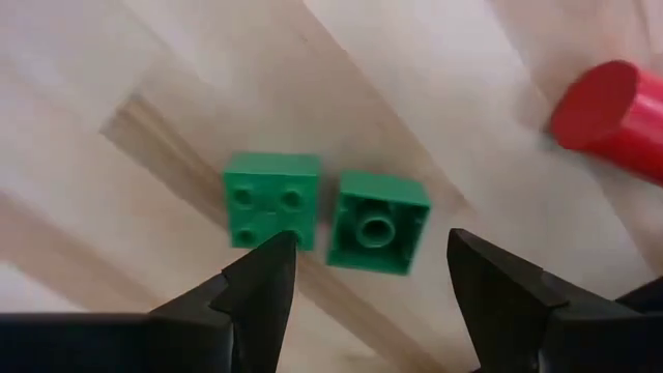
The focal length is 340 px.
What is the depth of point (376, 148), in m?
0.129
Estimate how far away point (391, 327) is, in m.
0.173
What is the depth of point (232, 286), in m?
0.069
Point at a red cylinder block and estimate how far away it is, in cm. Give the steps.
Pixel: (611, 109)
Endpoints: (604, 157), (639, 68)
Size in the image = √((639 − 604)² + (157 − 68)²) = 96 px
Physical size ≈ 2.6 cm
Distance from the camera = focal length × physical size / size in the image = 340 × 2.6 / 96 = 9.2 cm
